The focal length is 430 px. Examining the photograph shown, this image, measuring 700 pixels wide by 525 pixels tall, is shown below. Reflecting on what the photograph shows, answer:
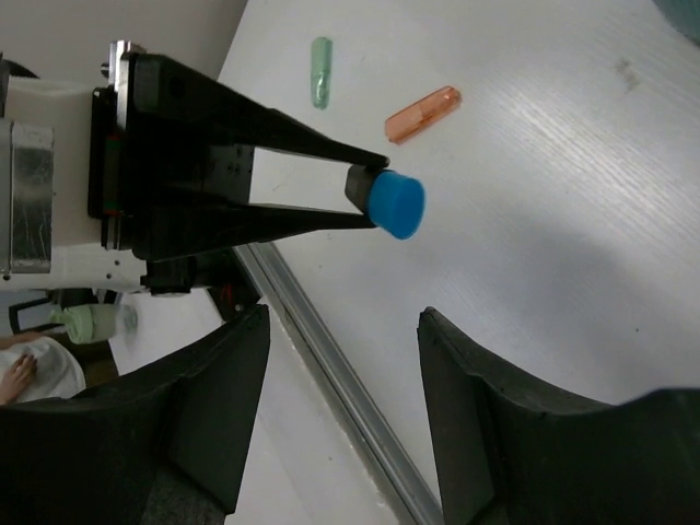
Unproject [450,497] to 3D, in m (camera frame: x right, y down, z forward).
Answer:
(0.020, 0.054, 0.097)

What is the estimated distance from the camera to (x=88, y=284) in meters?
0.514

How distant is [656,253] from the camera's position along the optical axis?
30.1cm

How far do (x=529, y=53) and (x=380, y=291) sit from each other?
27.0cm

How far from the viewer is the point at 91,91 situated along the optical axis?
156 millimetres

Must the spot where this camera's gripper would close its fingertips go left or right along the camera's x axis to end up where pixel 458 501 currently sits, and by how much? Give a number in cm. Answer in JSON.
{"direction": "right", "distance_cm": 2.7}

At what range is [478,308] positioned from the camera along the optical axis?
396 millimetres

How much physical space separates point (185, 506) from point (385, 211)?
13.3 cm

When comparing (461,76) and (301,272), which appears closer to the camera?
(461,76)

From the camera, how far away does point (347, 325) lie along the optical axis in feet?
1.683

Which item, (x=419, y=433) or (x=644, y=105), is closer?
(x=644, y=105)

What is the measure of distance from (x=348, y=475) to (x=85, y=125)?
18.52 inches

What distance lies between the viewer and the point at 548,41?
35.2cm

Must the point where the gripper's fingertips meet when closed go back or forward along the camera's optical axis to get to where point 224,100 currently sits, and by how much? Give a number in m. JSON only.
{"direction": "forward", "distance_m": 0.027}

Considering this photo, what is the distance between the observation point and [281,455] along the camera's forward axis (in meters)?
0.597

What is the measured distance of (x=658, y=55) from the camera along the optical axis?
0.300m

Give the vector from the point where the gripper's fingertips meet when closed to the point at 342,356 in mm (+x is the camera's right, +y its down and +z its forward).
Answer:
(-14, 97, 369)

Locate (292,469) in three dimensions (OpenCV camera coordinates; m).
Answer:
(-0.091, 0.285, 0.579)

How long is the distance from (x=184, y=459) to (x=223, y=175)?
14.1 centimetres

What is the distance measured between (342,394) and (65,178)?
423mm

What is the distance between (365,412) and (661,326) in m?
0.311

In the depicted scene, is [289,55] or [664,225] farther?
[289,55]

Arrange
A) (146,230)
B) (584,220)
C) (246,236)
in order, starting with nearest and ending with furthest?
1. (146,230)
2. (246,236)
3. (584,220)

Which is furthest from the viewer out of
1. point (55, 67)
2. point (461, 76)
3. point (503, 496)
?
point (55, 67)

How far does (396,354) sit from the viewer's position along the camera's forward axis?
0.461 metres

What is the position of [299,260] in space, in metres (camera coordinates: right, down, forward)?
(-0.081, 0.002, 0.576)

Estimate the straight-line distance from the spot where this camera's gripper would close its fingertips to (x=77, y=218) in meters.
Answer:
0.106
